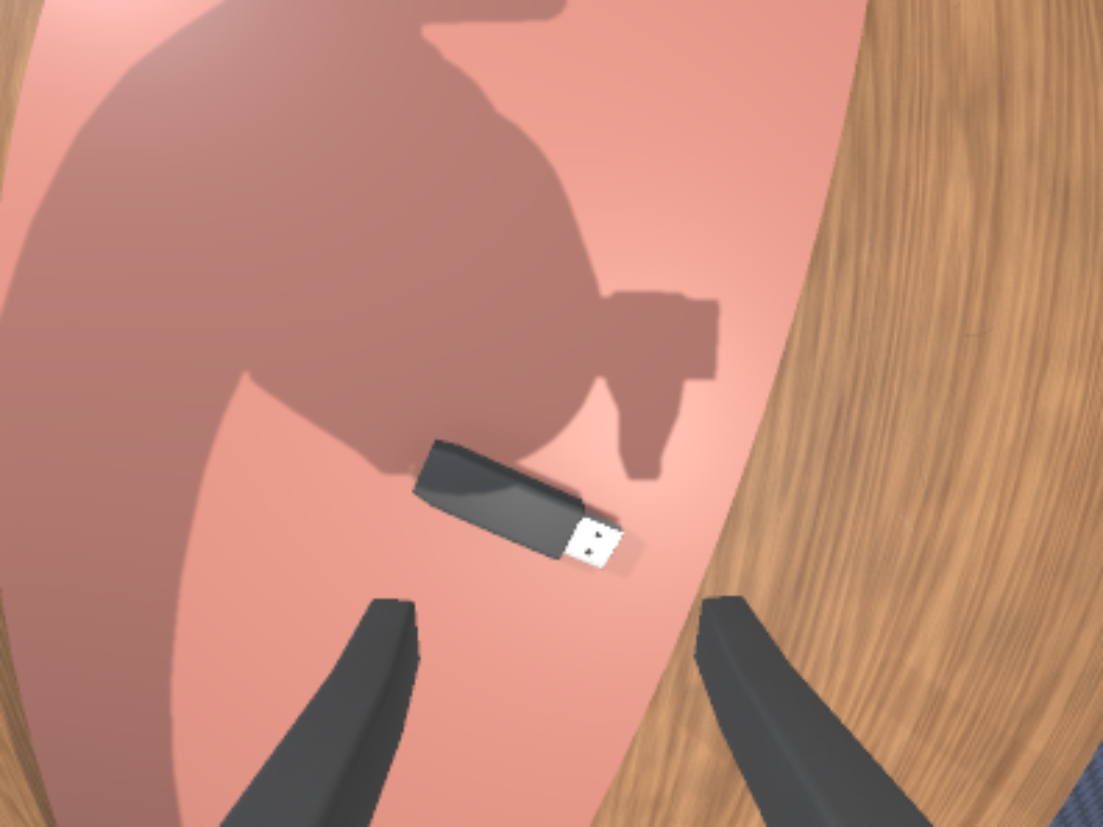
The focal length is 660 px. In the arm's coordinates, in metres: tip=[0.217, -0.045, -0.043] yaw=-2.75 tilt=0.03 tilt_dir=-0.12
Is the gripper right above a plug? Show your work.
Plug: pixel (513, 505)
Going straight down, the gripper lands at: (556, 521)
Offset right in the image ~ -0.011 m
Offset up in the image ~ 0.005 m
Image right, in the arm's axes = (cos(yaw), sin(yaw)) = (cos(-2.75), sin(-2.75)) = (-0.924, -0.382)
Image up, in the arm's axes = (-sin(yaw), cos(yaw)) = (0.382, -0.924)
Move = offset right * image right + offset up * image up = -0.011 * (-0.924, -0.382) + 0.005 * (0.382, -0.924) = (0.012, 0.000) m
Goal = tip + move = (0.217, -0.045) + (0.012, 0.000) = (0.229, -0.045) m
Length of the move = sqrt(0.012**2 + 0.000**2) = 0.012 m
Lined up (within 0.02 m)? 0.012 < 0.02, so yes
